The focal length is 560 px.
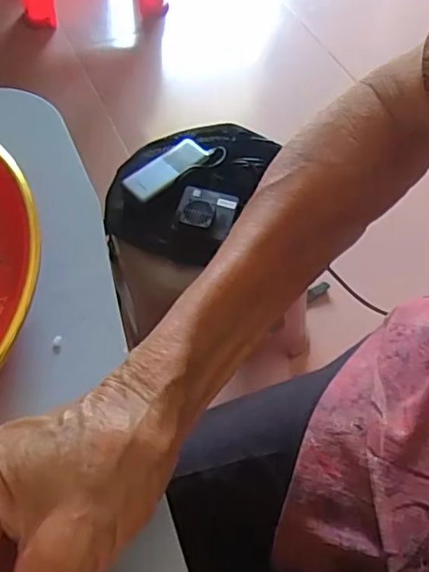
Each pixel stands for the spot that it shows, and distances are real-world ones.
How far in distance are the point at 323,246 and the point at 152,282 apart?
19.38 inches

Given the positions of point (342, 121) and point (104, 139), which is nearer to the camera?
point (342, 121)

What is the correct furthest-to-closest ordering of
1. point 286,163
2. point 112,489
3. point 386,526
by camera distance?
1. point 386,526
2. point 286,163
3. point 112,489

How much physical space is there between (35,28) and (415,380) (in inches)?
60.62

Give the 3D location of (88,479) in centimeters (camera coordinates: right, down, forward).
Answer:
(-4.1, 6.2, 19.0)

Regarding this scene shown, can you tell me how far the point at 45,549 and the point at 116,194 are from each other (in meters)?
0.668

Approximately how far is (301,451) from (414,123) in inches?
9.28

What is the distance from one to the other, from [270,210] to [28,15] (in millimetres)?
1550

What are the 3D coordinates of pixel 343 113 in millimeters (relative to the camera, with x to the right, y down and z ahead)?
(70, -93, 299)

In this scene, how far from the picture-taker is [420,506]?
36.8 centimetres

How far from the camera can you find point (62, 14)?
151.7 cm

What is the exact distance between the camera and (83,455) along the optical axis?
0.634 ft

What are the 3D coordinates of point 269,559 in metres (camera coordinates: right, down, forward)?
(0.037, 0.183, 0.406)

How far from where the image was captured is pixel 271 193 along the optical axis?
0.909 feet

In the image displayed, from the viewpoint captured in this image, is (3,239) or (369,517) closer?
(3,239)

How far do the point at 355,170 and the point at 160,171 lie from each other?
1.781 ft

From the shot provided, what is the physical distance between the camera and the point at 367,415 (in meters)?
0.411

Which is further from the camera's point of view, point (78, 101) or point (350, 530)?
point (78, 101)

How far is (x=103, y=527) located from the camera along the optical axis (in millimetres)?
189

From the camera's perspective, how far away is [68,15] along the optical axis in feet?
4.990

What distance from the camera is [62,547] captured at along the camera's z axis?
18.2 cm

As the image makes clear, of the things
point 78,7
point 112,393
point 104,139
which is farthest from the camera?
point 104,139

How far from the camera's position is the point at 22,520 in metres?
0.191
